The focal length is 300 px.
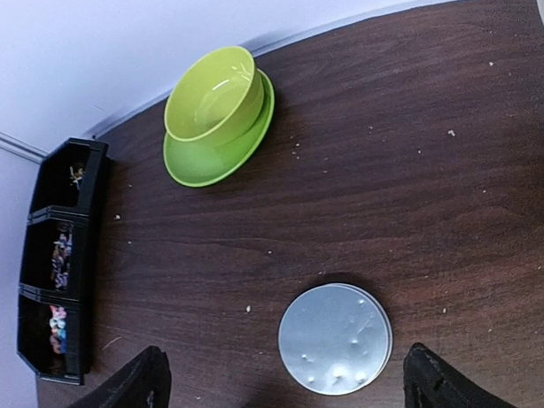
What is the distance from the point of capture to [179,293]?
29.4cm

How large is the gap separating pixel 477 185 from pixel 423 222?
5.2 cm

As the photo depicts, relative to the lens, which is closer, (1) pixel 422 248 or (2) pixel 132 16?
(1) pixel 422 248

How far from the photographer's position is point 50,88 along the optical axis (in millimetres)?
394

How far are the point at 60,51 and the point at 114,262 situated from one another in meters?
0.32

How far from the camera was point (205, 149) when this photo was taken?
0.32m

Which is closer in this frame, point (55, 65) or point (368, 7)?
point (368, 7)

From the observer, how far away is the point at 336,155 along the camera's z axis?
252 mm

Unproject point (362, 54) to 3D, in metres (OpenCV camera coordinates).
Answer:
(0.091, -0.151, 0.268)

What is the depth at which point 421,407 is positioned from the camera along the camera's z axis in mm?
74

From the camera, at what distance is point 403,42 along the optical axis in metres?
0.25

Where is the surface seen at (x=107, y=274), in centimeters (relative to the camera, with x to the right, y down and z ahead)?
(-22.9, 9.8, 36.8)

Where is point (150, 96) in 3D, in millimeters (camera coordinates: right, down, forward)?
(-203, -177, 450)

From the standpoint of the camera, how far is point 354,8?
0.28 m

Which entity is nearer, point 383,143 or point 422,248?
point 422,248

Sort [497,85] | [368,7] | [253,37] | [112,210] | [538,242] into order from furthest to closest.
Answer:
[112,210]
[253,37]
[368,7]
[497,85]
[538,242]

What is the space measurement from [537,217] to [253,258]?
23.5 cm

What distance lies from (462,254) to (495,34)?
8.52 inches

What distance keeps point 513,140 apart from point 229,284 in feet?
0.90

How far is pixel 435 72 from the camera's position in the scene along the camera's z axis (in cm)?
22.5

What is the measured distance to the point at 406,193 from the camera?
21.3 cm

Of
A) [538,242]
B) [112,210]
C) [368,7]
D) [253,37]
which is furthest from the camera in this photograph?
[112,210]

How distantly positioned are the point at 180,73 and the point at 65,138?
36.3cm
